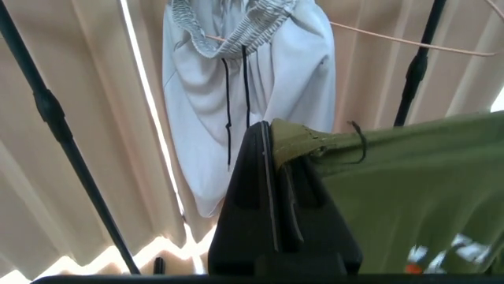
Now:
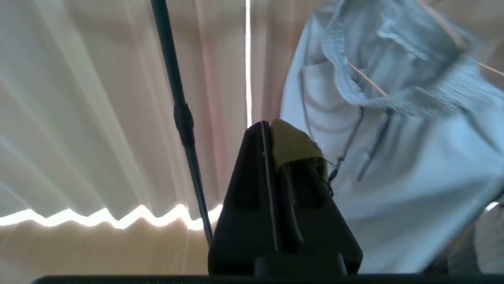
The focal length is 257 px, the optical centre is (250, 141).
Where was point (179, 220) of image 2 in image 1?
[110, 264]
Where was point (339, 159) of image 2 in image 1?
[227, 126]
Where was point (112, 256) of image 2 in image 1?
out of view
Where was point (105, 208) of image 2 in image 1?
[15, 269]
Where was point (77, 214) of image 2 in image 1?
out of view
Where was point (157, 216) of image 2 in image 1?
[82, 264]
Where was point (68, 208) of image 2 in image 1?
out of view
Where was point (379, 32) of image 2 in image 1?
out of view
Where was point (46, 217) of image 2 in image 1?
out of view
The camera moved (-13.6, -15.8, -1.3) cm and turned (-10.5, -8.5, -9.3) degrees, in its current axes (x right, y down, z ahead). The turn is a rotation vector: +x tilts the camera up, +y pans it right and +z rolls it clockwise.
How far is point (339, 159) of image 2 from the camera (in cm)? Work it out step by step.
Same point in image 1: (227, 126)
Lens distortion: small
With the camera's turn undone = (227, 126) rotated by (10.5, 8.5, 9.3) degrees = (272, 77)
Shift in y = 77 - 159 = -82 px
Pixels from centre = 77 - 141 = -64 px
Depth = (focal length · move down - pixels from centre · move ahead) / shift = (257 · (-15.8) - (-64) · (-1.3)) / (-82) = (-4060.6 - 83.2) / (-82) = -4143.8 / (-82) = 50.5 cm
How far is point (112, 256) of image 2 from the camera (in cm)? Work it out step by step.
Same point in image 1: out of view, so can't triangulate
Depth by eye ≈ 108.8 cm
